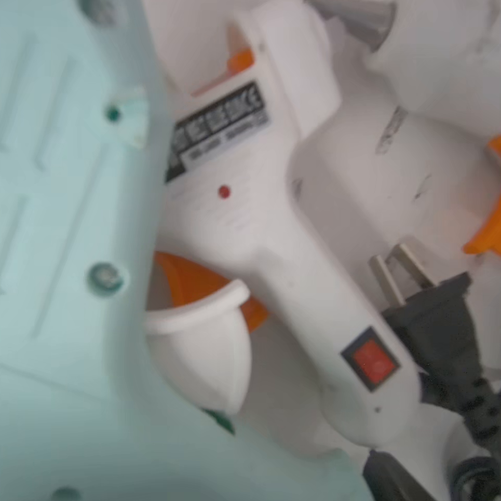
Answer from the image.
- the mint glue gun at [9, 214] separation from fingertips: 7.9 cm.
